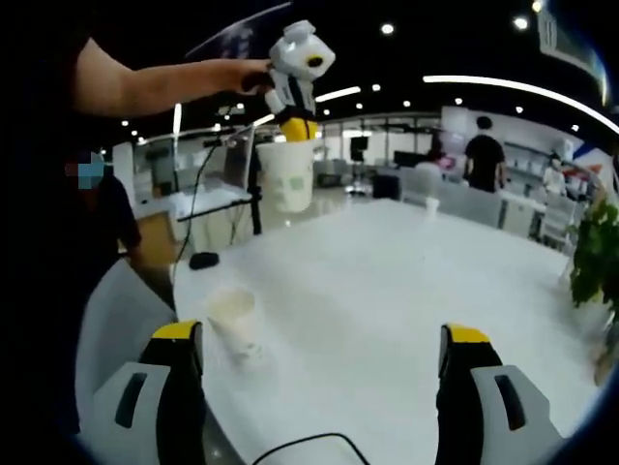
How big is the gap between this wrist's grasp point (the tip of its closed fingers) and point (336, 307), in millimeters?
271

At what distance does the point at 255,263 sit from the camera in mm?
560

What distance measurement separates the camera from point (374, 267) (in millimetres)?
516

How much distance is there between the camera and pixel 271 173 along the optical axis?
230 mm

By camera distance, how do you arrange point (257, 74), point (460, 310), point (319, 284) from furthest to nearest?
point (319, 284), point (460, 310), point (257, 74)

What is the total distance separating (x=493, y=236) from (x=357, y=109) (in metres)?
6.237

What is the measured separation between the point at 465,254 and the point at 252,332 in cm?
65.6

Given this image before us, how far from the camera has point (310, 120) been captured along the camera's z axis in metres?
0.260

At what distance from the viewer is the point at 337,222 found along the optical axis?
0.871 meters

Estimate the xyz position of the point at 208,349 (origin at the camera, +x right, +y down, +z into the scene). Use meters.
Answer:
(-0.187, 0.192, 0.274)

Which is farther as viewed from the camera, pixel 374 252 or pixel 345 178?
pixel 345 178

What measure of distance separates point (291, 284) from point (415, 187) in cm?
243.1

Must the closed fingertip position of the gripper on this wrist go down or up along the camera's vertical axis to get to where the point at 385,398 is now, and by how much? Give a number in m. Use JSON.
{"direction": "down", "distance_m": 0.159}

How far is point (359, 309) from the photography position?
376 mm

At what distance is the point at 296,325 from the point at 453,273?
42.2 cm

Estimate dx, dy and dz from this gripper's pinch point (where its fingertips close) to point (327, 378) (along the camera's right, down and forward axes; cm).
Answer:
(0.2, 14.5, 11.1)

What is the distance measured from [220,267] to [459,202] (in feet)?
3.908

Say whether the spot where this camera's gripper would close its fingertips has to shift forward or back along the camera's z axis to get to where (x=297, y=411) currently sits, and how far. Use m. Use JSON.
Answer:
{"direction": "forward", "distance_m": 0.060}

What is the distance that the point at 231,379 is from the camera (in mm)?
226

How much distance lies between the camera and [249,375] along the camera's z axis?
0.779 feet

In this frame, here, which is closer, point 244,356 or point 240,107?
point 244,356

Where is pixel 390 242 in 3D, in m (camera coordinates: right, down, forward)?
(0.243, 0.020, 0.658)

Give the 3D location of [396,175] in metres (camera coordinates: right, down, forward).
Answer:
(1.841, -1.436, 4.434)

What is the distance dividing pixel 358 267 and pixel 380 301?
14.3 centimetres

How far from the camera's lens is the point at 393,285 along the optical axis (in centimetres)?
44.2

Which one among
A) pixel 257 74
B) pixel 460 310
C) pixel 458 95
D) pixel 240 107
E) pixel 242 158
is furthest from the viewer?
pixel 240 107
